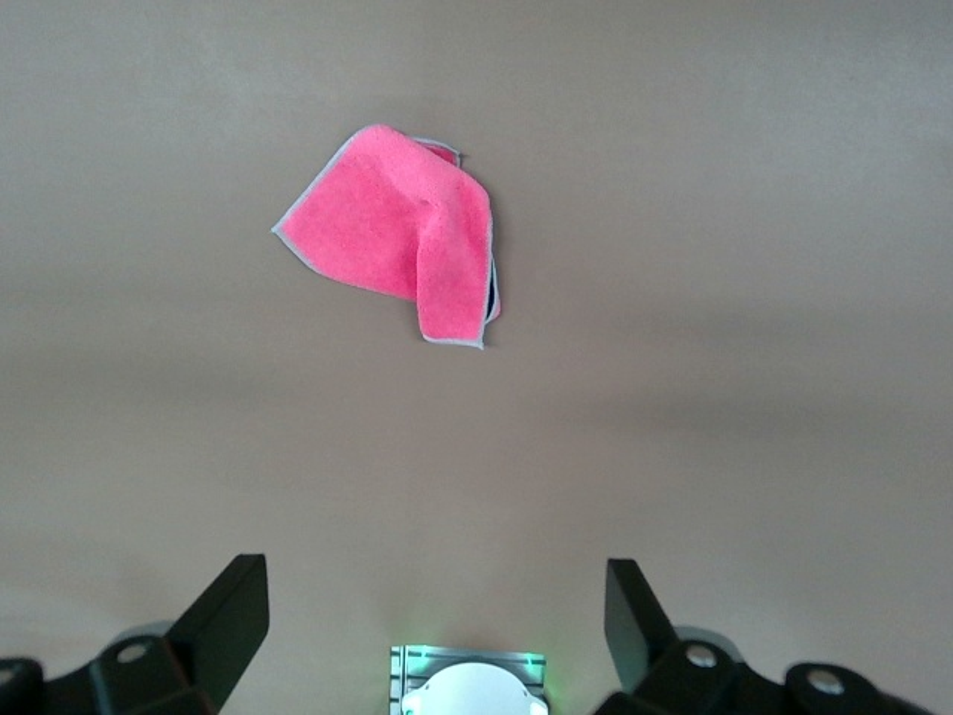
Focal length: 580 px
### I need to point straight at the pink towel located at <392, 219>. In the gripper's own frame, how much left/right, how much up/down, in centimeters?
6.9 centimeters left, then 14.8 centimeters up

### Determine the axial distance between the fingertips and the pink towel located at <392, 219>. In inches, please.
16.1 inches

